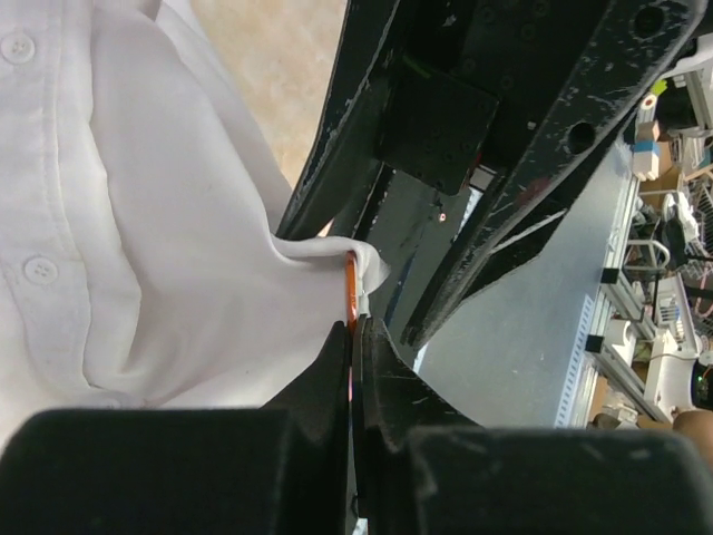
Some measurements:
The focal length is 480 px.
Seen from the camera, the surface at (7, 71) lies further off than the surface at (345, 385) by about 13.6 centimeters.
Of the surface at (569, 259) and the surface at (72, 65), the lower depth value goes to the surface at (72, 65).
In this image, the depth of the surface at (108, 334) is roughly 25.0 centimeters.
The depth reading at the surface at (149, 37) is 25.2 centimeters.
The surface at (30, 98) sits 23.4 centimeters from the camera.
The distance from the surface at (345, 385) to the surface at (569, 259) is 71.1 centimeters.
